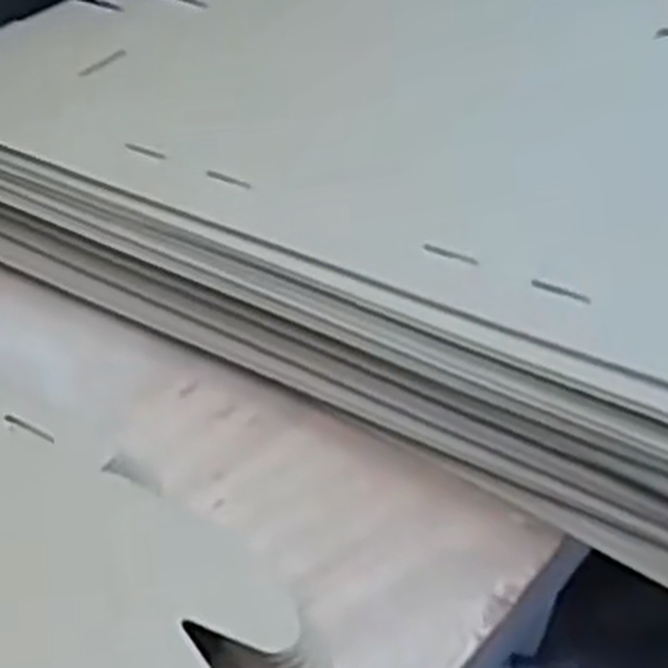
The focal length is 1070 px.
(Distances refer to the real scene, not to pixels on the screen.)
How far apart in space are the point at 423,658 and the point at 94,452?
17.2 cm

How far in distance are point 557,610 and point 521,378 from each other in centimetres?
55.2

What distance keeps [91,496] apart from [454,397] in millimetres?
186

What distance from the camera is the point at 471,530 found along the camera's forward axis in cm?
49.7

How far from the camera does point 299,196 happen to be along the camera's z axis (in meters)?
0.602

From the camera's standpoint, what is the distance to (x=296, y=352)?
568 millimetres

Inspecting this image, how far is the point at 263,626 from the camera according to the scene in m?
0.416

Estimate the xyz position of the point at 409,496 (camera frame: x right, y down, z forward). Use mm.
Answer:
(36, 78, 516)

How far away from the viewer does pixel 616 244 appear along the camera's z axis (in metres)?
0.576

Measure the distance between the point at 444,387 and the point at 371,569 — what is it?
0.107 metres

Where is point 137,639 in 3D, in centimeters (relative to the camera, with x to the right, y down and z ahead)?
(-7.5, 11.7, 40.5)

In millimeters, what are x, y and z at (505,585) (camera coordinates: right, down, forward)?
(74, 109, 472)

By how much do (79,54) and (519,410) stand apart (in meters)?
0.412

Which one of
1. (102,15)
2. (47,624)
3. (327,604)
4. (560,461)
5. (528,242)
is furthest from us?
(102,15)

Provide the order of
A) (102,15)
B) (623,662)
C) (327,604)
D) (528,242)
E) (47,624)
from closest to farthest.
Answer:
(47,624), (327,604), (528,242), (102,15), (623,662)

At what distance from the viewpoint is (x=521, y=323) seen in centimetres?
53.3

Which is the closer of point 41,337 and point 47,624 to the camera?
point 47,624

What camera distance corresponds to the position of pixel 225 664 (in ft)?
1.410

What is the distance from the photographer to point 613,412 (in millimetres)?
503

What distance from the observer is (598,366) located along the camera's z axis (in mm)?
514

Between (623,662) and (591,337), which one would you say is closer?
(591,337)

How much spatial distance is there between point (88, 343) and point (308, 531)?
173 mm
